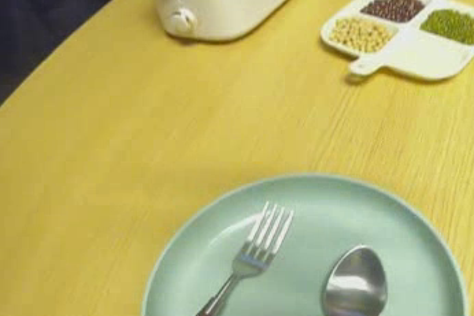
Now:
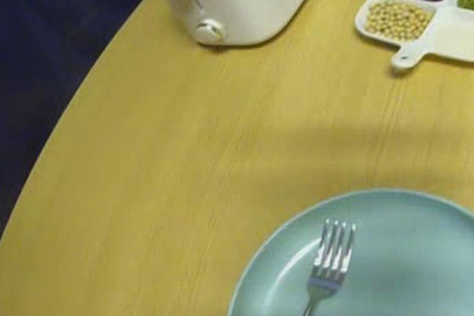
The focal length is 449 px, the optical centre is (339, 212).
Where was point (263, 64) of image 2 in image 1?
[225, 60]
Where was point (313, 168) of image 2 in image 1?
[256, 156]
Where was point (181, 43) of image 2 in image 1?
[150, 33]
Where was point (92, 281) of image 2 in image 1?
[15, 243]
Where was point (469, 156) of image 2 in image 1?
[409, 160]
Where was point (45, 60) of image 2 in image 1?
[15, 37]
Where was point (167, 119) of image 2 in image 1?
[122, 98]
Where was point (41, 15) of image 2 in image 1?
out of view
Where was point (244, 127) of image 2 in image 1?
[196, 113]
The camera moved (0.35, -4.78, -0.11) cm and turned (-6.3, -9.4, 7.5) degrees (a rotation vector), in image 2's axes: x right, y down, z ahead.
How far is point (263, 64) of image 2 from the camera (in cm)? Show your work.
In image 1: (225, 60)
Lens distortion: too large to triangulate
Estimated depth: about 44.8 cm
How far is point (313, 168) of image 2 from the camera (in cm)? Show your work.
In image 1: (256, 156)
Lens distortion: too large to triangulate
Estimated depth: about 37.0 cm
